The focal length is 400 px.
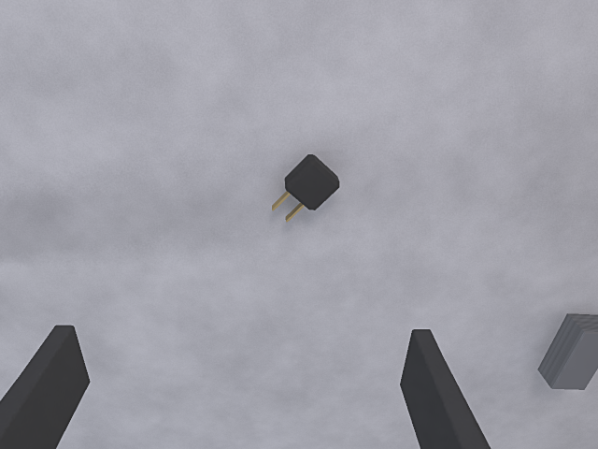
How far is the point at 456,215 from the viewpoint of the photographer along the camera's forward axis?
0.290 m

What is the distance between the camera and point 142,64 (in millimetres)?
230

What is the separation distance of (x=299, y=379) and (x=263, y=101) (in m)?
0.246

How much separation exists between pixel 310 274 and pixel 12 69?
0.758 ft

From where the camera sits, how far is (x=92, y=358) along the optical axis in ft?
1.109

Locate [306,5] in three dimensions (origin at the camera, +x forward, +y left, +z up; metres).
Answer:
(0.221, -0.004, 0.120)

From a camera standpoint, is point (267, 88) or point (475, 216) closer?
point (267, 88)

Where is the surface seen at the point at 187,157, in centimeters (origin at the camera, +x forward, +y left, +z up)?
(25.8, 7.2, 4.3)

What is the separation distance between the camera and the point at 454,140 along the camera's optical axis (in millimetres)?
264

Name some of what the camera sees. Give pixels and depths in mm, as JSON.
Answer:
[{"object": "block", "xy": [577, 351], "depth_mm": 331}, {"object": "plug", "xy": [308, 185], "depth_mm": 255}]

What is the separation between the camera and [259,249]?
295mm

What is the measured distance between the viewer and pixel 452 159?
0.270m

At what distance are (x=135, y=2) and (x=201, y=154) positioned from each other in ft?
0.297

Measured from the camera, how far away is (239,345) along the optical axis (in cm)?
34.0

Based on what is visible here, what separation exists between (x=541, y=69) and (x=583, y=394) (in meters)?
0.316

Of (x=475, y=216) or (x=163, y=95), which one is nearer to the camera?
(x=163, y=95)

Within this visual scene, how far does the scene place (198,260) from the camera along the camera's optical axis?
0.296m
